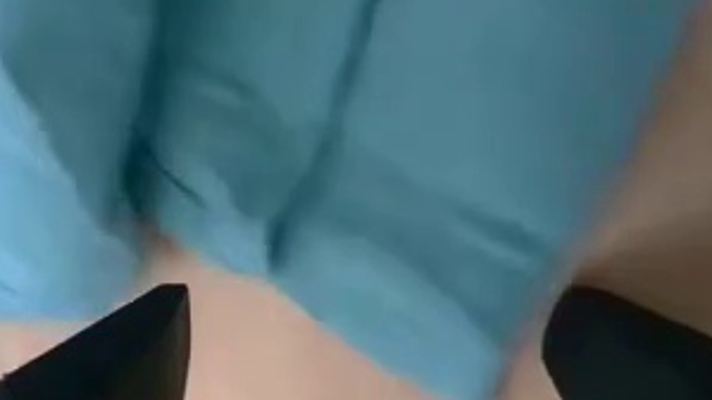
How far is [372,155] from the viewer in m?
0.12

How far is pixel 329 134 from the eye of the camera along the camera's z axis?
11.7 cm

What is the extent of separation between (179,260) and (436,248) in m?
0.06

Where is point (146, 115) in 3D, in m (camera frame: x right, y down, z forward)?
(-0.036, -0.015, 0.131)

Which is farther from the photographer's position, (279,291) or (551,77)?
(279,291)

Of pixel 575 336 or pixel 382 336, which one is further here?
pixel 382 336

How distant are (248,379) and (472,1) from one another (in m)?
0.09

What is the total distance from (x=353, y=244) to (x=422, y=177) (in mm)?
18

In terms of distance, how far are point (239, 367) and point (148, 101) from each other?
57 mm

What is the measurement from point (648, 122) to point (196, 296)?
0.304 ft

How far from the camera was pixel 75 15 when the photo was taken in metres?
0.11

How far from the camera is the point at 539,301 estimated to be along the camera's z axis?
11.1 cm

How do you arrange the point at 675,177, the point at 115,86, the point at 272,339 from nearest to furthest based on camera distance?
the point at 675,177
the point at 115,86
the point at 272,339

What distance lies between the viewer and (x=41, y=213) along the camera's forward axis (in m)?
0.13

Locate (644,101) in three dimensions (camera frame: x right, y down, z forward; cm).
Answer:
(3.4, -1.2, 9.2)

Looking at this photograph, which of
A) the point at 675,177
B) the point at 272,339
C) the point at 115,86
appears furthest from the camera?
the point at 272,339

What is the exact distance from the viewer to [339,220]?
122mm

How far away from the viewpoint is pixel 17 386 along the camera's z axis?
0.233 ft

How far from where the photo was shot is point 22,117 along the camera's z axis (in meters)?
0.12

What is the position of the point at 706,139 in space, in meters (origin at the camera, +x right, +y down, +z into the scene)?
(0.040, -0.007, 0.090)

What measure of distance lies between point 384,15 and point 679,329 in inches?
2.11

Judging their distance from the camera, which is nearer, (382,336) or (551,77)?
(551,77)

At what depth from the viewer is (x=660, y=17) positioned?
0.286 ft
